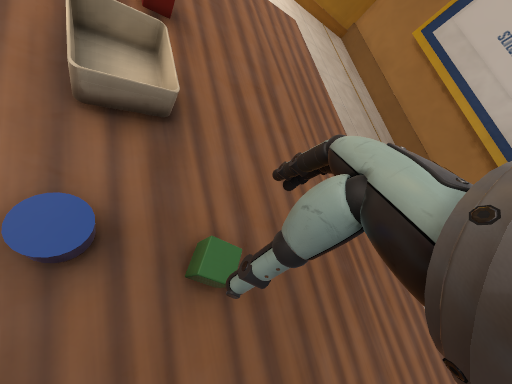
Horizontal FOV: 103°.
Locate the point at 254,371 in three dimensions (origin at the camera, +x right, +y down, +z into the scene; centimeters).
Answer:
(-0.2, 19.5, 22.1)

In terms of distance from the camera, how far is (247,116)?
37.9 centimetres

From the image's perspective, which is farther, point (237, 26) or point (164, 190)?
point (237, 26)

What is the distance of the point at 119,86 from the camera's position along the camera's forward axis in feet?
0.696

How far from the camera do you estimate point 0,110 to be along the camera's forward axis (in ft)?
0.594

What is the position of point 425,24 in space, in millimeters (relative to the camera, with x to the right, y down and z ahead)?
(2827, -2794, 3388)

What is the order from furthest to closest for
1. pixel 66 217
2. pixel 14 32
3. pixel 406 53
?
1. pixel 406 53
2. pixel 14 32
3. pixel 66 217

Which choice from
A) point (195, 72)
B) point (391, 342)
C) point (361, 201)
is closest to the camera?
point (361, 201)

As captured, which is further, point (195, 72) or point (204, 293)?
point (195, 72)

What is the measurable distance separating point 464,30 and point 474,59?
1.582 feet

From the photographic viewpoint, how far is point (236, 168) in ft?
1.034

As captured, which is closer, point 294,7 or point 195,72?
point 195,72

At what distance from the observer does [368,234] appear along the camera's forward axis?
6.5 cm

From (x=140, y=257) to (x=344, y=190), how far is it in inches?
8.01

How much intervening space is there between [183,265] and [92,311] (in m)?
0.079

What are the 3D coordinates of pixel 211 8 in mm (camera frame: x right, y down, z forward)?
(-98, -405, 449)

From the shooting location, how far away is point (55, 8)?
245 mm

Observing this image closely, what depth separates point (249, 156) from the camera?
13.46 inches

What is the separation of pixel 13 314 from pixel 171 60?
28.3cm

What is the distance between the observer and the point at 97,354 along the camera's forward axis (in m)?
0.160

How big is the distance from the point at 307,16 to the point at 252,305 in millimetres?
4957

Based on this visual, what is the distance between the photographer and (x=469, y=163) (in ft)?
10.422

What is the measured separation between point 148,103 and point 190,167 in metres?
0.088
